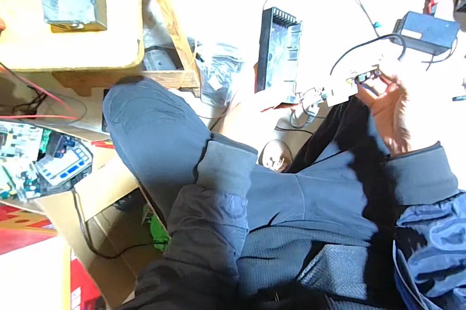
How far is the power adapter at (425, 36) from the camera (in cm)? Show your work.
Edges: (395, 24), (455, 40)
Real span: about 19.9 cm
Span in the image = sqrt((455 - 395)^2 + (40 - 24)^2) = 62 px
Focal length: about 240 px
Depth = focal length * real span / span in the image = 240 * 19.9 / 62 = 77.0 cm
